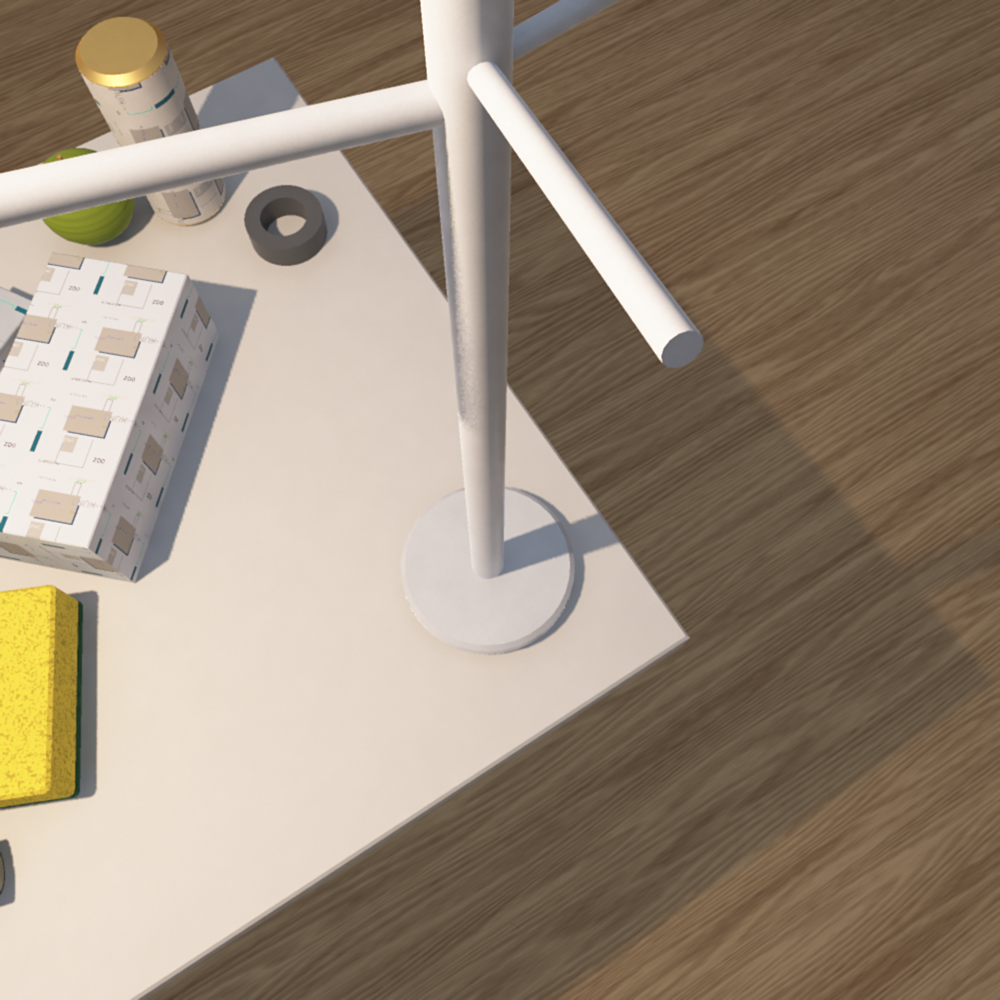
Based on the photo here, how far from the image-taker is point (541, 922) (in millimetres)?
1274

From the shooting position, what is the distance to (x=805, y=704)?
1381 millimetres

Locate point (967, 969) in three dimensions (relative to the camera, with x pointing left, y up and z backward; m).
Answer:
(-0.631, -0.634, -1.254)

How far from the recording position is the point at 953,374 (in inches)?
62.20

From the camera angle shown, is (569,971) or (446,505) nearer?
(446,505)

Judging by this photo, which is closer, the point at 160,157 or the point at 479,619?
the point at 160,157

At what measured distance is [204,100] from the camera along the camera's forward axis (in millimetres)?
697

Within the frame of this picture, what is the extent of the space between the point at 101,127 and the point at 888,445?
1548 millimetres

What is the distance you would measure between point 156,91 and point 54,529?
26.4 cm

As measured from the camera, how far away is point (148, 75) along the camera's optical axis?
21.12 inches

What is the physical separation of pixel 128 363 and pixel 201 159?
0.372 meters

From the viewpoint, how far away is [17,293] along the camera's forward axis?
636mm

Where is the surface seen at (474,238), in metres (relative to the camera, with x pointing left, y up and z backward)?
(0.007, 0.069, -0.247)

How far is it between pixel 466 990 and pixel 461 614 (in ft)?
3.012

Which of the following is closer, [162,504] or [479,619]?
[479,619]

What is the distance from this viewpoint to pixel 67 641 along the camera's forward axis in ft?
1.732

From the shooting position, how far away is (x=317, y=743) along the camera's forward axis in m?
0.529
